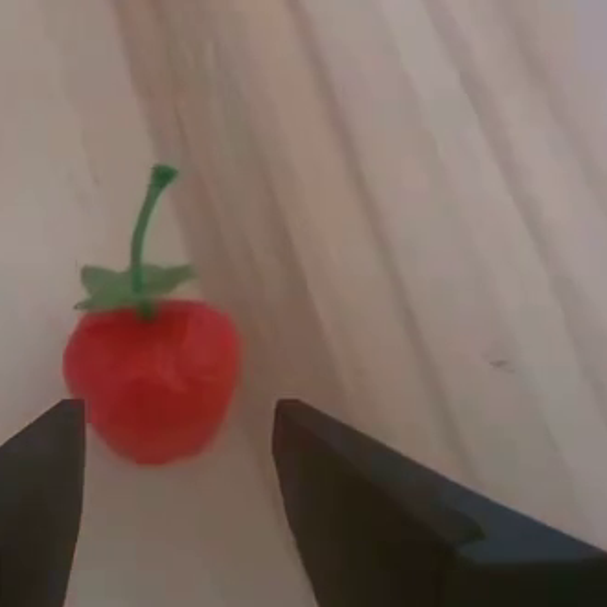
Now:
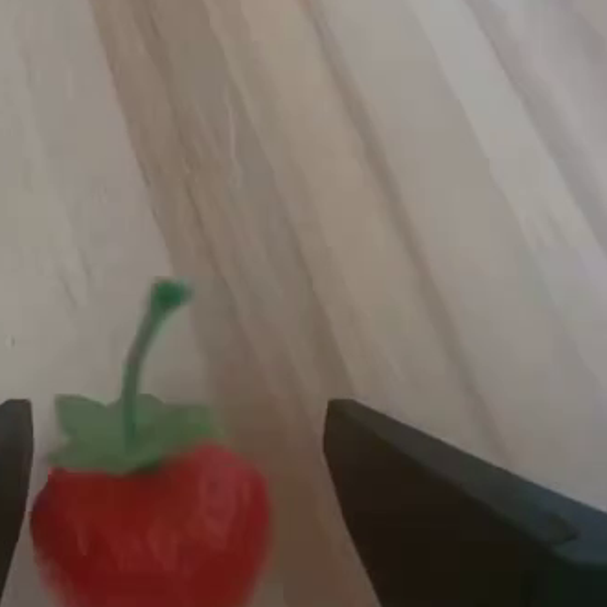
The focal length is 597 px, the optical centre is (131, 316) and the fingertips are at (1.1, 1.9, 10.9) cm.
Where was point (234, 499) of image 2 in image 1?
[214, 340]
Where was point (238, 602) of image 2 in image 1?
[217, 417]
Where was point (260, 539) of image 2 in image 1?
[232, 372]
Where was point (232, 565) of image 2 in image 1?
[212, 389]
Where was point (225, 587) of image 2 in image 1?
[207, 405]
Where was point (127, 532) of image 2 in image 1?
[136, 359]
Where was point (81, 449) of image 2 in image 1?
[100, 299]
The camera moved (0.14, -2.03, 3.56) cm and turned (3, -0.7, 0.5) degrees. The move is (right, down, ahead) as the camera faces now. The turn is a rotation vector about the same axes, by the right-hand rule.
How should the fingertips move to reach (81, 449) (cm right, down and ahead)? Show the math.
Same point in image 1: (100, 299)
Lens distortion: small
Corrected for the turn = (100, 299) rotated by (-3, 0.7, -0.5) degrees = (107, 331)
Shift in y = 331 − 449 = -118 px
Pixels from centre = 331 − 316 = 15 px
Depth = (focal length × move down − pixels from centre × move ahead) / shift = (597 × (-2.03) − 15 × 3.56) / (-118) = (-1211.91 − 53.4) / (-118) = -1265.31 / (-118) = 10.7 cm
Right of the camera = (x − centre x) × depth / focal length = (81 − 131) × 10.7 / 597 = -0.9 cm
Down from the camera = (y − centre y) × depth / focal length = (449 − 316) × 10.7 / 597 = 2.4 cm
Offset = (right, down, depth) − fingertips = (-0.9, 2.4, 10.7) − (1.1, 1.9, 10.9) = (-2.0, 0.5, -0.2) cm
Would the fingertips close on that exact spot? yes
